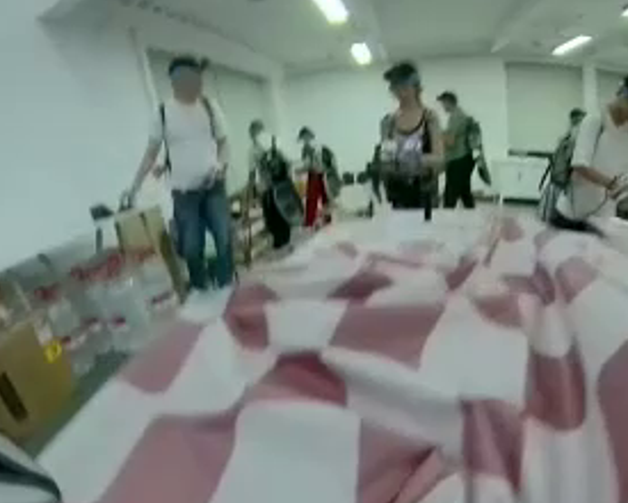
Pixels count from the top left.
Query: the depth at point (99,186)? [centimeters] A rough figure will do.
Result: Its depth is about 256 cm.
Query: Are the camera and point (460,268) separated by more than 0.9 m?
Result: no
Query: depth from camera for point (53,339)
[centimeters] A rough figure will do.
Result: Estimated at 134 cm.
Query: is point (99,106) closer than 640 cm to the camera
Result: yes
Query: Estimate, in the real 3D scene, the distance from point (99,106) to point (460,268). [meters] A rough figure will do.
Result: Approximately 3.21 m.
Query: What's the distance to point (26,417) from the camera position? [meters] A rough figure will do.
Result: It's roughly 1.11 m from the lens.
